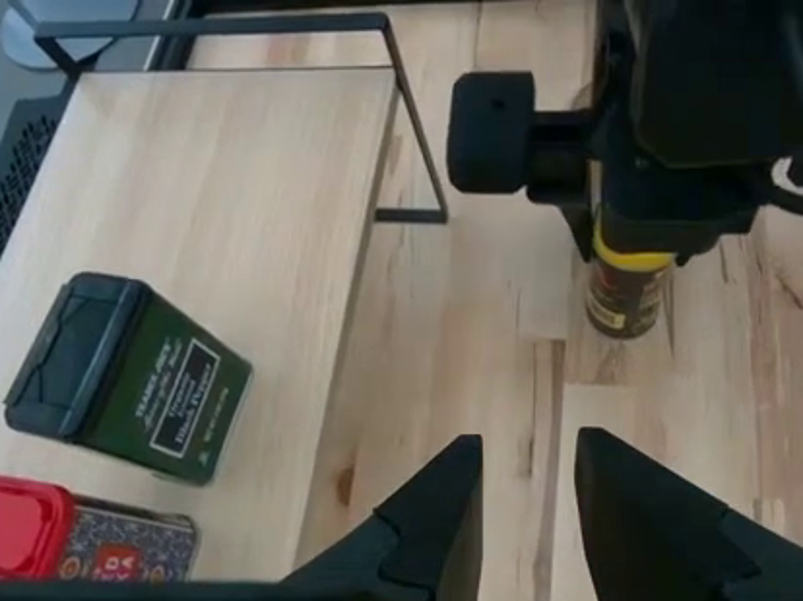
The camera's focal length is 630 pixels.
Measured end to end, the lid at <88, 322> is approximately 56 mm.
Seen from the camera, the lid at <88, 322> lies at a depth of 207 mm.
